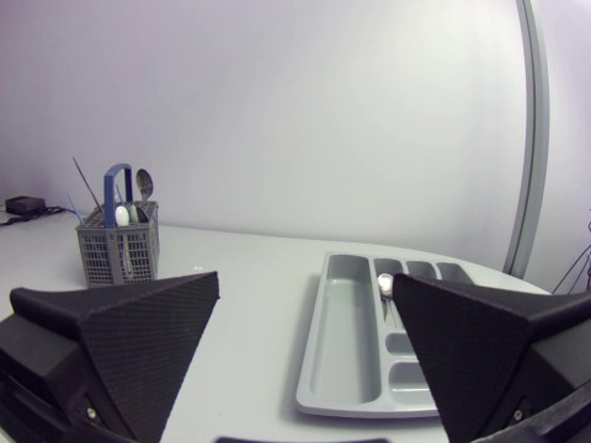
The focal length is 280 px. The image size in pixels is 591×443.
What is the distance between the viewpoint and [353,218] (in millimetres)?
808

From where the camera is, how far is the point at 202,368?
0.291 meters

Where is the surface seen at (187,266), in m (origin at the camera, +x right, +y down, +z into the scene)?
(-0.233, 0.098, 0.569)

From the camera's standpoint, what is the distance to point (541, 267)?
0.759 m

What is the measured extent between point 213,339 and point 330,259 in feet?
0.885

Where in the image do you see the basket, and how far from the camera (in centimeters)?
(118,251), 41.3 centimeters

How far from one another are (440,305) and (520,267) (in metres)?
0.732

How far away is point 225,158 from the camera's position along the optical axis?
789mm

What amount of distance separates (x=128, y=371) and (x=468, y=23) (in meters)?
1.070

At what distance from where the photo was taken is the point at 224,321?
15.50 inches

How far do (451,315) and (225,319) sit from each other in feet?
1.276

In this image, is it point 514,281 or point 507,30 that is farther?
point 507,30

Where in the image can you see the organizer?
(345, 326)

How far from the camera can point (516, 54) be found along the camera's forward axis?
61.3cm

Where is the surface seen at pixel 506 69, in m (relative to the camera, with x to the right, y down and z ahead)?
(0.708, -0.506, 0.636)

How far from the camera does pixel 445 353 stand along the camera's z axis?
0.064 metres

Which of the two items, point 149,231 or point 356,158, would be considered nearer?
point 149,231

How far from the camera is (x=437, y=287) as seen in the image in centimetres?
7.2

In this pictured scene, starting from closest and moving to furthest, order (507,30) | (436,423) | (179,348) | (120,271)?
(179,348), (436,423), (120,271), (507,30)
